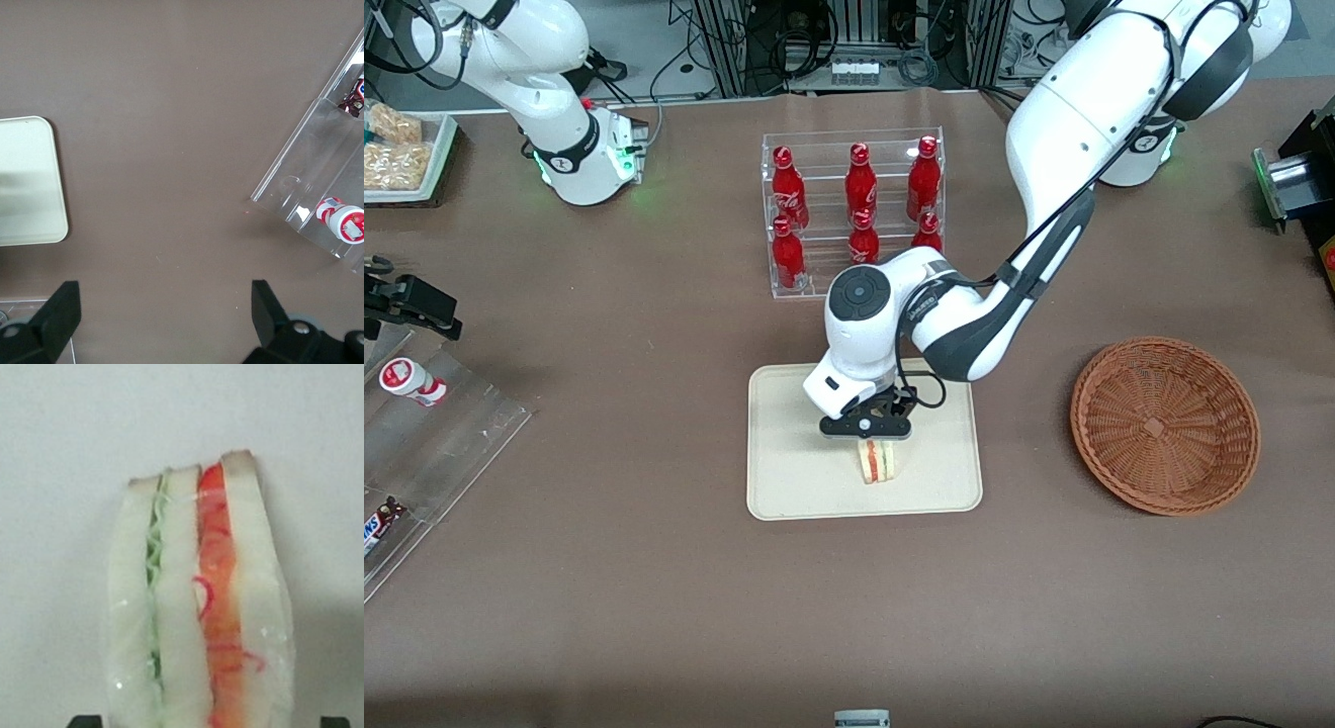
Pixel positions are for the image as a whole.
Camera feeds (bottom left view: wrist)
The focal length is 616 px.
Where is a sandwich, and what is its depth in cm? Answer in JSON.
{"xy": [200, 665], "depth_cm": 16.2}
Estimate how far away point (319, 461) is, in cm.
22.2
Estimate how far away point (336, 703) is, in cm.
22.5
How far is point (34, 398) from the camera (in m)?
0.224
